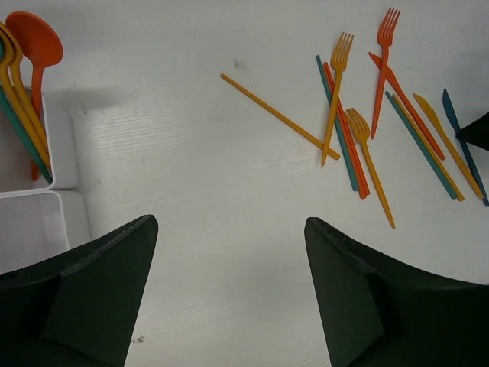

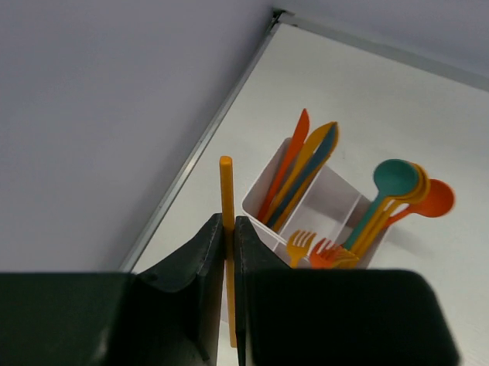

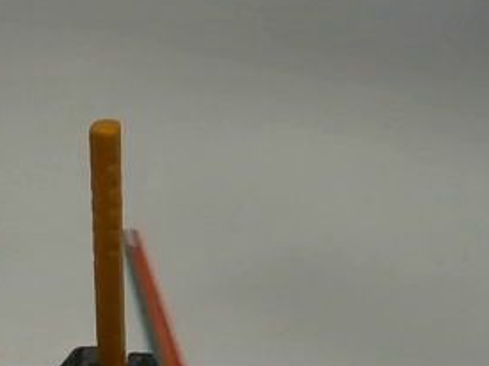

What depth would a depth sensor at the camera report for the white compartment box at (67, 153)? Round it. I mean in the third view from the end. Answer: 0.31 meters
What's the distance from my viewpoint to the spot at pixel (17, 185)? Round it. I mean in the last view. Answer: 0.47 meters
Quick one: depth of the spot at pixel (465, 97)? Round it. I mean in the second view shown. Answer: 0.46 meters
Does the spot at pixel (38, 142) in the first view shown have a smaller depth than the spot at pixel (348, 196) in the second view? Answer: yep
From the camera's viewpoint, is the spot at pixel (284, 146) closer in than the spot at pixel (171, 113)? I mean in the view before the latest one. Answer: yep
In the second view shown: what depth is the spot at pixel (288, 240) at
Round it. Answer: 0.30 meters
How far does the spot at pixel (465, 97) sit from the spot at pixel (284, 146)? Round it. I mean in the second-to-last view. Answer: 0.33 meters
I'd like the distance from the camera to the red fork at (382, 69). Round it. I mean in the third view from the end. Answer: 0.41 meters
